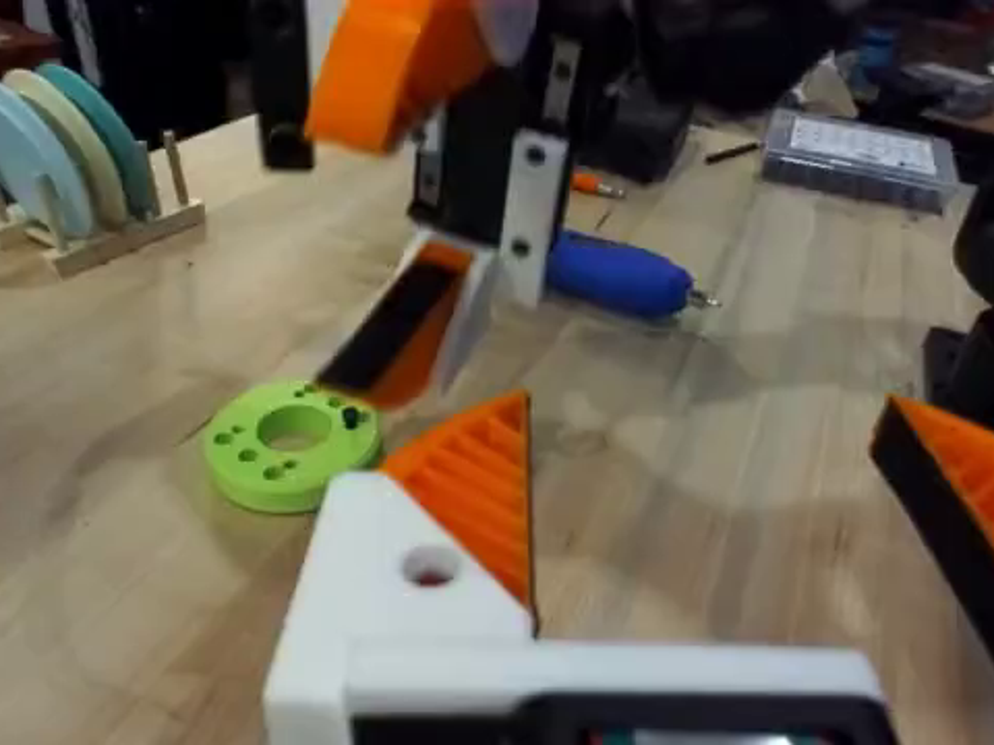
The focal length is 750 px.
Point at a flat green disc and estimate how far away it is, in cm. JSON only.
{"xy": [290, 441], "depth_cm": 40.8}
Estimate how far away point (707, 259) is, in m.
0.643
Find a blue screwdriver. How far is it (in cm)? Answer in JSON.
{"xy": [609, 274], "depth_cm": 53.2}
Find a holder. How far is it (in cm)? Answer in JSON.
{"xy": [127, 236], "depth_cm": 55.3}
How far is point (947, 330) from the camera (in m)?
0.557
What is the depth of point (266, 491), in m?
0.359
